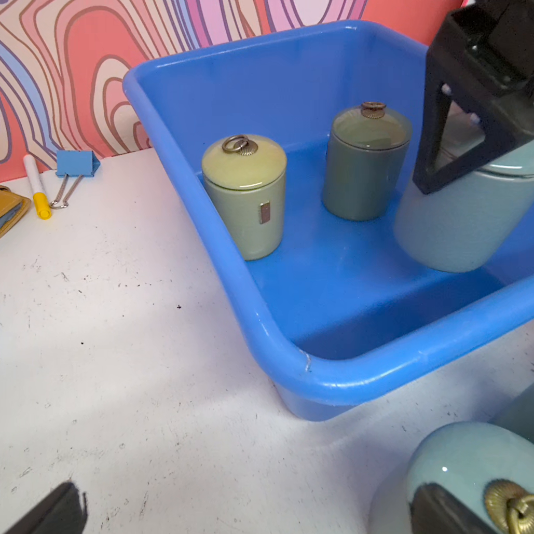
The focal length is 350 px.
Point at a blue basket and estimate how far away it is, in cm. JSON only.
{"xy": [353, 318], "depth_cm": 31.9}
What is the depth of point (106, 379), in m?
0.29
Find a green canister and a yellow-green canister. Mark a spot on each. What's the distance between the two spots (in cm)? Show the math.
Green canister: at (370, 131), depth ≈ 33.8 cm
Yellow-green canister: at (242, 161), depth ≈ 30.4 cm
Offset in the image plane ≈ 13.0 cm
Depth offset = 33.8 − 30.4 = 3.4 cm
Total distance = √(offset in the image plane² + depth offset²) = √(13.0² + 3.4²) = 13.4 cm
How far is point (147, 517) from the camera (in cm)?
23.4
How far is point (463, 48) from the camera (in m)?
0.17
